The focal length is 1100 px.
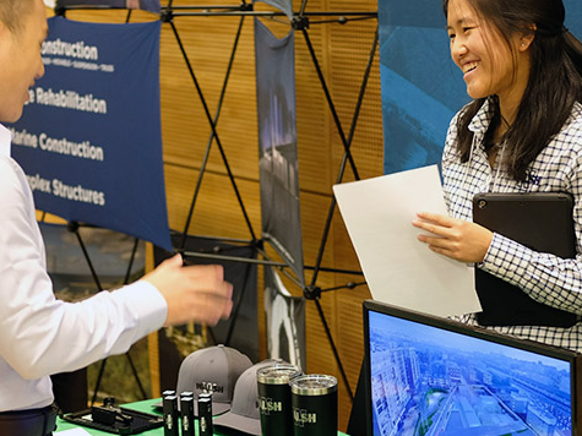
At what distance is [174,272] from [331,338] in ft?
9.18

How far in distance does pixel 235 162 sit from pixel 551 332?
2.94 meters

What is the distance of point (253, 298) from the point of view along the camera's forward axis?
503cm

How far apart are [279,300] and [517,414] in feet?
8.88

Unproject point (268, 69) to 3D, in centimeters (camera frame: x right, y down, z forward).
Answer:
(-8, -56, 417)

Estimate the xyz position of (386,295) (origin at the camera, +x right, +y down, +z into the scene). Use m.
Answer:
(0.22, 0.18, 2.50)

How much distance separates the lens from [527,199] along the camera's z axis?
7.94ft

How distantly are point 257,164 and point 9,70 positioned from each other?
3278 millimetres

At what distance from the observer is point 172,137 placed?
565cm

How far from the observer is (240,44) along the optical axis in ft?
16.7

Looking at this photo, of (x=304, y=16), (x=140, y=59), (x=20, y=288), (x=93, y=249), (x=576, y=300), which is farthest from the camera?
(x=93, y=249)

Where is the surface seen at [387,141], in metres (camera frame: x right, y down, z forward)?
(0.34, -0.27, 3.87)

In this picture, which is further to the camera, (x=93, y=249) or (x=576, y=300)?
(x=93, y=249)

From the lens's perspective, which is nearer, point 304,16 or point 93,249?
point 304,16

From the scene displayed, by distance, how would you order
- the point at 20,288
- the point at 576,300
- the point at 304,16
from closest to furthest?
the point at 20,288 < the point at 576,300 < the point at 304,16

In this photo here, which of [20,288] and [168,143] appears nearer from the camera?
[20,288]

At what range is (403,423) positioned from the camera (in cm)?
206

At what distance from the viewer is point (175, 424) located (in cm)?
256

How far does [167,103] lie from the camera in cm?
563

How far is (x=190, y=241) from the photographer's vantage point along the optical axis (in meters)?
5.32

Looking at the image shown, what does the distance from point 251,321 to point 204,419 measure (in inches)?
98.2

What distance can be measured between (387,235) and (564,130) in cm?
46

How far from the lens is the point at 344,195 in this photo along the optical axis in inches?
94.3
